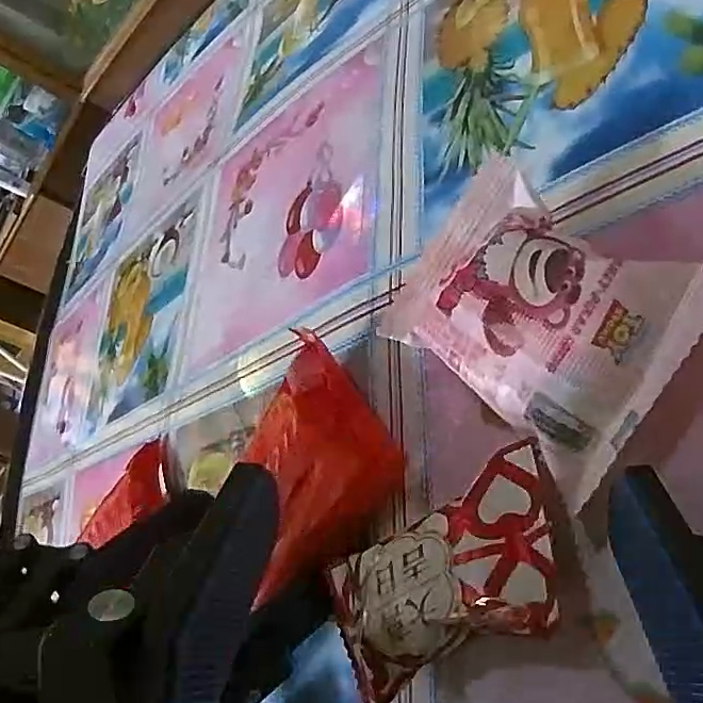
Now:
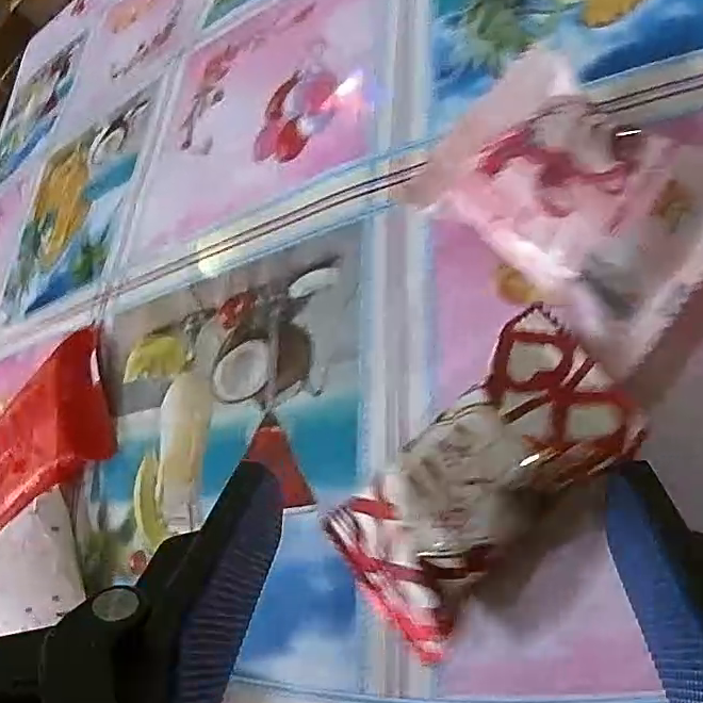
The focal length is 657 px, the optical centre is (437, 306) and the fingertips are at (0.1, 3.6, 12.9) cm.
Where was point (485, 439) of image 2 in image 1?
[436, 570]
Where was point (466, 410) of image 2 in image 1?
[428, 534]
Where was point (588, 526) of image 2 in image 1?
[552, 659]
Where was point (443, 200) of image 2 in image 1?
[413, 334]
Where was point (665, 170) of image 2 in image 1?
[607, 294]
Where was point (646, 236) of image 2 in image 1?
[590, 369]
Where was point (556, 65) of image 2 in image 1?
[515, 172]
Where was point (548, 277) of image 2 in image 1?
[508, 412]
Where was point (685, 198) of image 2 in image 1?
[631, 320]
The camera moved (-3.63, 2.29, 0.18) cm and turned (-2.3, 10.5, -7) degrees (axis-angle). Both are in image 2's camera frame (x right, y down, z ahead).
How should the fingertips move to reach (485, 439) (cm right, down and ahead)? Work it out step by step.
Match in image 1: (436, 570)
Lens distortion: large, but it mostly cancels out here
Without the rotation = (436, 570) rotated by (2.3, -10.5, 7) degrees = (284, 536)
Disparity in x = 284 − 485 = -201 px
Pixels from centre = 284 − 437 = -153 px
Depth = (focal length × move right − pixels from centre × move ahead) ÷ disparity = (657 × (-3.63) − (-153) × 0.18) ÷ (-201) = (-2384.91 − (-27.54)) ÷ (-201) = -2357.37 ÷ (-201) = 11.7 cm
Right of the camera = (x − centre x) × depth ÷ focal length = (485 − 437) × 11.7 ÷ 657 = 0.9 cm
Down from the camera = (y − centre y) × depth ÷ focal length = (439 − 306) × 11.7 ÷ 657 = 2.4 cm
From the fingertips = (right, down, depth) − fingertips = (0.9, 2.4, 11.7) − (0.1, 3.6, 12.9) = (0.8, -1.2, -1.2) cm
Is that point where the fingertips would close? maybe
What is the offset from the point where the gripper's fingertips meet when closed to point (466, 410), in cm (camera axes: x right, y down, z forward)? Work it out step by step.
Match in image 1: (428, 534)
Lens distortion: small
Without the rotation = (428, 534) rotated by (2.3, -10.5, 7) degrees = (280, 500)
Disparity in x = 280 − 466 = -186 px
Pixels from centre = 280 − 437 = -157 px
Depth = (focal length × move right − pixels from centre × move ahead) ÷ disparity = (657 × (-3.63) − (-157) × 0.18) ÷ (-186) = (-2384.91 − (-28.26)) ÷ (-186) = -2356.65 ÷ (-186) = 12.7 cm
Right of the camera = (x − centre x) × depth ÷ focal length = (466 − 437) × 12.7 ÷ 657 = 0.6 cm
Down from the camera = (y − centre y) × depth ÷ focal length = (410 − 306) × 12.7 ÷ 657 = 2.0 cm
From the fingertips = (right, down, depth) − fingertips = (0.6, 2.0, 12.7) − (0.1, 3.6, 12.9) = (0.5, -1.6, -0.2) cm
Is that point where the fingertips would close? maybe
